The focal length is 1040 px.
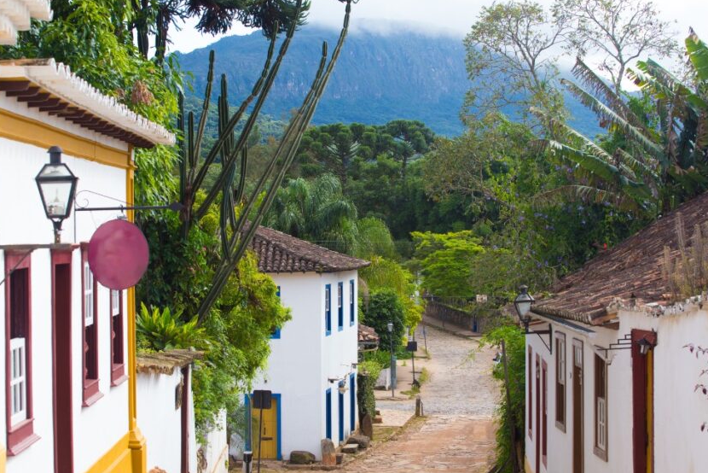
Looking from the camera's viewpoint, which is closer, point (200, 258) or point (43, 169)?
point (43, 169)

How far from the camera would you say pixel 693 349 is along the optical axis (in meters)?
8.20

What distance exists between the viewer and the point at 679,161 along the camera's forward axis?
18.1 meters

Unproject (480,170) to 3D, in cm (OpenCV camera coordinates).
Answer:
(423, -221, 3480)

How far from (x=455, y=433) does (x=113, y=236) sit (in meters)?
25.9

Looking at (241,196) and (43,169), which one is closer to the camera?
(43,169)

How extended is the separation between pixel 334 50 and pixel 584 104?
473cm

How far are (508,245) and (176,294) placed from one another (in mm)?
7069

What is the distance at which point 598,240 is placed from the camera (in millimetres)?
19599

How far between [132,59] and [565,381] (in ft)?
27.5

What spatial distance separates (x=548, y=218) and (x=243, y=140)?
6185 millimetres

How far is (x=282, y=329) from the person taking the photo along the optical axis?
29774 millimetres

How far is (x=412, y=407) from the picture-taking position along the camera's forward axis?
39893mm

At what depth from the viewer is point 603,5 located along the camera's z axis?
32751 millimetres

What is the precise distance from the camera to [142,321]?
16.9 metres

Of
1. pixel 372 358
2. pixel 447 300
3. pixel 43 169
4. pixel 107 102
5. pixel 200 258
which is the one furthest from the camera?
pixel 447 300

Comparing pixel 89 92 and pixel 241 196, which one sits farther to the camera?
pixel 241 196

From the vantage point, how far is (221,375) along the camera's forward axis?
19.3 meters

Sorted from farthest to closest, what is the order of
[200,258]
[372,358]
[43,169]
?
[372,358]
[200,258]
[43,169]

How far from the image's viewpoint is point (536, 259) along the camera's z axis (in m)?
20.3

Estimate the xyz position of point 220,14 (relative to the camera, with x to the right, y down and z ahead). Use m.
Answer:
(-2.75, -4.58, 21.56)

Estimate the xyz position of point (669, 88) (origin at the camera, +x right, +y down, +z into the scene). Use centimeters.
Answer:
(554, -260, 1833)

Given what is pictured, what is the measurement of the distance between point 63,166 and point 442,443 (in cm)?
2481
